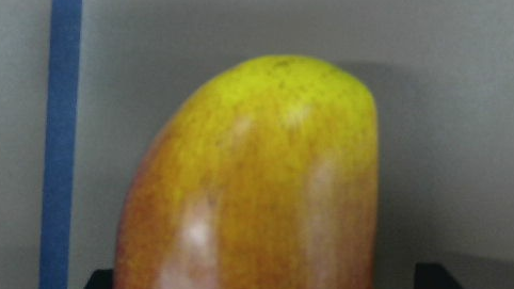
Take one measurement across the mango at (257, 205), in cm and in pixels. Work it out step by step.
True span ≈ 5.9 cm
Endpoints: (125, 205), (376, 205)
Span in the image = 376 − 125 = 251 px
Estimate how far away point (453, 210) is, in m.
0.15
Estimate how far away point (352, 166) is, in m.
0.11
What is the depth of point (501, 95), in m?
0.14
